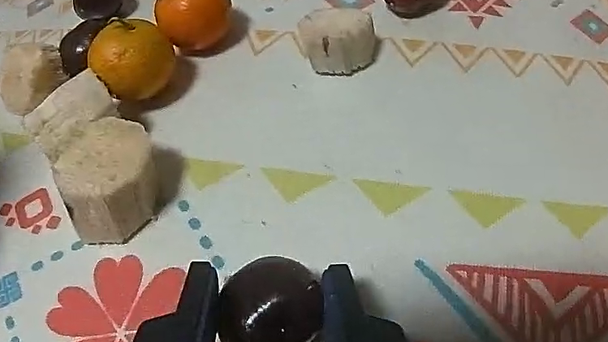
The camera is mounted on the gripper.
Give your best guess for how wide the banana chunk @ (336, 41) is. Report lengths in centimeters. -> roughly 2.9 cm
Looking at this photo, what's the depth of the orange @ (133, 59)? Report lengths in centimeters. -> roughly 17.2 cm
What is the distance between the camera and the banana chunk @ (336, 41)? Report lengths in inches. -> roughly 6.8 in
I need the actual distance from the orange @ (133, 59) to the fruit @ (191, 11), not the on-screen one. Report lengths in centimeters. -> roughly 3.4 cm
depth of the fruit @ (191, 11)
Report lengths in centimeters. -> roughly 19.0 cm
